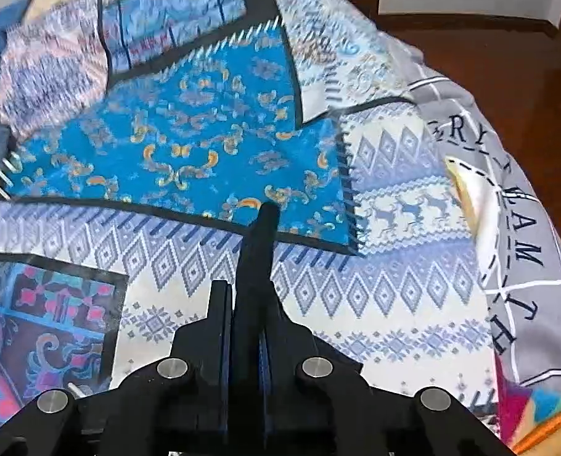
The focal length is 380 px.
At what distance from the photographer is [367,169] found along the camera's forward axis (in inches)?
11.36

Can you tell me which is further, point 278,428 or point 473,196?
point 473,196

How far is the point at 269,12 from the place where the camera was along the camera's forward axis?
0.37 metres

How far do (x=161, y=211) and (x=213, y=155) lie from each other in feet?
0.20

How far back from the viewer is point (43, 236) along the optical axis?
0.21 m

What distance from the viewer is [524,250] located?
0.27 meters

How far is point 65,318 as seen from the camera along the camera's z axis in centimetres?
19.8

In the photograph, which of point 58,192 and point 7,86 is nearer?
point 58,192

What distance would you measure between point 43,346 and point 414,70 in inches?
15.77

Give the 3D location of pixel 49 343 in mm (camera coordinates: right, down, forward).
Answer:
(-137, 72, 192)

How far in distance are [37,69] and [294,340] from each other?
52.3cm

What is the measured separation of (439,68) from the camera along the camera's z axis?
1278 millimetres

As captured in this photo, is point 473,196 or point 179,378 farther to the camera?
point 473,196

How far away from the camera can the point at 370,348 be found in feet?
0.74

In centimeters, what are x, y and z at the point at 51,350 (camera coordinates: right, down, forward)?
(-13.5, 7.7, 19.1)

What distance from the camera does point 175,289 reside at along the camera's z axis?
0.22 meters

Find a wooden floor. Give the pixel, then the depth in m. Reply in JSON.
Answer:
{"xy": [526, 71], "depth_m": 1.291}

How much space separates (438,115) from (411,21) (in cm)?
142.2
